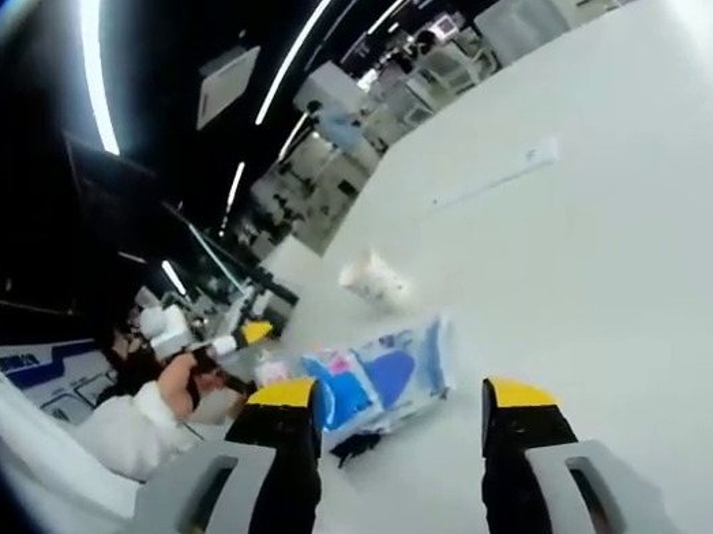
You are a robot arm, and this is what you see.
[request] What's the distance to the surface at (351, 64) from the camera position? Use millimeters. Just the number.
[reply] 3090
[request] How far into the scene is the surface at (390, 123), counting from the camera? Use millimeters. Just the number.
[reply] 3273
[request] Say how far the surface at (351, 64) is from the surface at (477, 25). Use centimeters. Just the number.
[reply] 263.8
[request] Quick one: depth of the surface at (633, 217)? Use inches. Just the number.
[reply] 6.3
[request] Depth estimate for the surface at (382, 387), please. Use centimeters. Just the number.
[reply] 29.4
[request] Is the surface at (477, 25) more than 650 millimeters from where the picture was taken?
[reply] Yep
